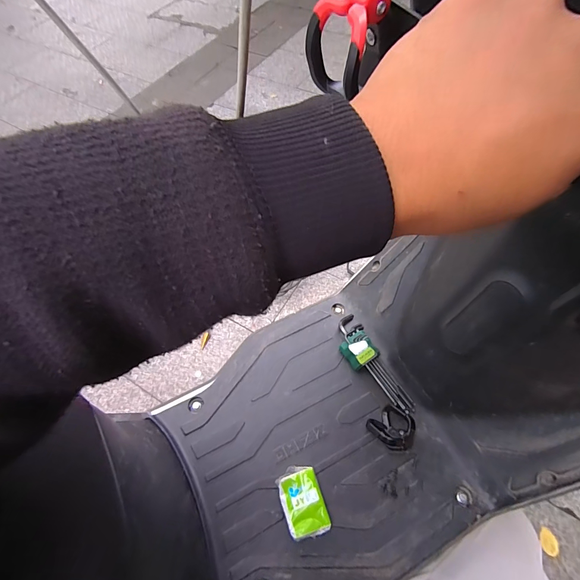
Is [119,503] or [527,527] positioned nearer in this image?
[119,503]

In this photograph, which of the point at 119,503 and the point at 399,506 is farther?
the point at 399,506

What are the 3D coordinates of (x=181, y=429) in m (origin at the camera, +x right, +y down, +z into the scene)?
(-0.173, 0.222, 0.530)

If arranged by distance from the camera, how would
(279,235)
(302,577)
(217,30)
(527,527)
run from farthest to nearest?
(217,30) → (527,527) → (302,577) → (279,235)

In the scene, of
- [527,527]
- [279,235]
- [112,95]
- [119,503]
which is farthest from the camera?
[112,95]

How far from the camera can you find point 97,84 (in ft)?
5.673

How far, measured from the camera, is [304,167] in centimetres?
11.6

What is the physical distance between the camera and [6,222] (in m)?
0.081

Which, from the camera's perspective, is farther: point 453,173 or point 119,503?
point 119,503

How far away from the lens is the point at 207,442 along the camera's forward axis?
52.3 cm

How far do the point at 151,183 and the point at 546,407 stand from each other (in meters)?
0.543

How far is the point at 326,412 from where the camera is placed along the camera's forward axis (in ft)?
1.807

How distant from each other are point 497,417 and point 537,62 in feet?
1.643

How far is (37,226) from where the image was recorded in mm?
84

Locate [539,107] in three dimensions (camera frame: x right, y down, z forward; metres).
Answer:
(0.088, -0.065, 0.117)

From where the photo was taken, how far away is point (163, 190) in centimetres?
9.6

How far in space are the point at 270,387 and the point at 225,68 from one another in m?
1.756

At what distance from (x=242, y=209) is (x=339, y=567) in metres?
0.529

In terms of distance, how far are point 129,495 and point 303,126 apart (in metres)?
0.335

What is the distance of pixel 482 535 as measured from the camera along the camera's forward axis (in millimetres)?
490

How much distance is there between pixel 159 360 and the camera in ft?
3.280

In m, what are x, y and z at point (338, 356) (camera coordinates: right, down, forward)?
(0.086, 0.119, 0.594)

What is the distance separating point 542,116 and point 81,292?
0.161 m
